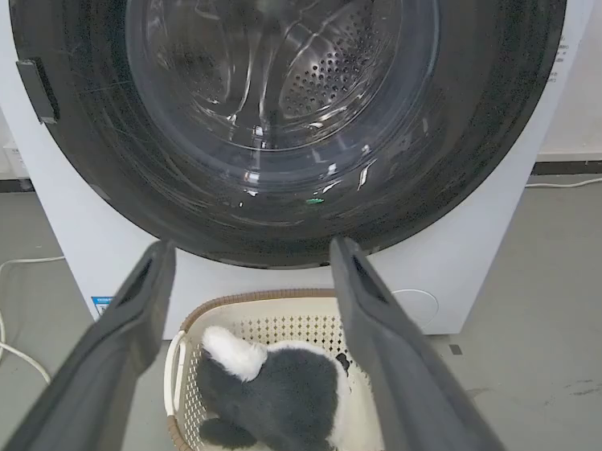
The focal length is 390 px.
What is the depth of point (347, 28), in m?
0.407
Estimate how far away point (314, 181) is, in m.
0.477
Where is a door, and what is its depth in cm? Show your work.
Pixel: (477, 110)
Endpoints: (34, 108), (534, 108)
Apparent span = 534 - 34 = 500 px
Actual span ≈ 47.5 cm
Distance = focal length * actual span / apparent span = 390 * 47.5 / 500 = 37.0 cm
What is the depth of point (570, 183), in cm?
103.0
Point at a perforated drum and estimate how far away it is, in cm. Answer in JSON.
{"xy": [327, 69], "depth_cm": 43.5}
